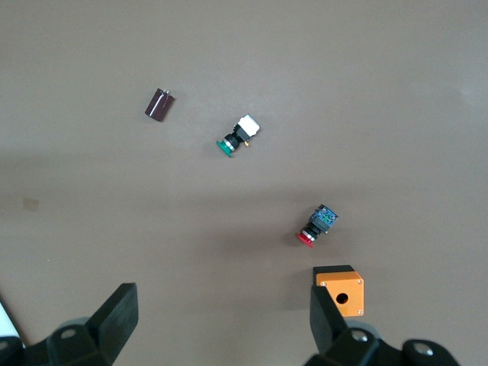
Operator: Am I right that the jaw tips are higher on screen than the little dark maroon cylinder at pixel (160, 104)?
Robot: no
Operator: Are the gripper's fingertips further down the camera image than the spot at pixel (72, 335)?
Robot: no
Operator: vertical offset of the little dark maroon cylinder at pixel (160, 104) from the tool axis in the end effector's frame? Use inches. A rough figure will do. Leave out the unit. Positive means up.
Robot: 6
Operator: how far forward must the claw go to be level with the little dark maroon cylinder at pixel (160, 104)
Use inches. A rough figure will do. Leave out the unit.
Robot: 15
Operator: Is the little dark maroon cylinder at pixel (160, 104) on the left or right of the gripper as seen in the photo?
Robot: left
